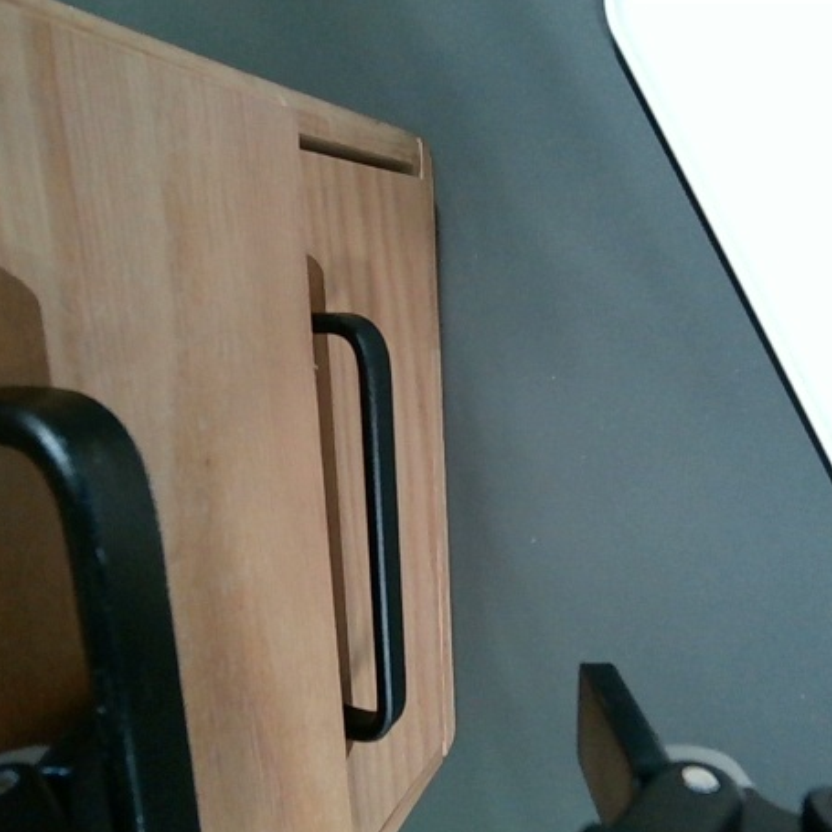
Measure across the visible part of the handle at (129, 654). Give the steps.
Physical size ≈ 7.8 cm
Opposite edges: (17, 388), (197, 816)
Size in the image = √((197 − 17)² + (816 − 388)²) = 464 px
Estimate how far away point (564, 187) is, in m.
0.332
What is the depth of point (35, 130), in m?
0.143
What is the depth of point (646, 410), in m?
0.337
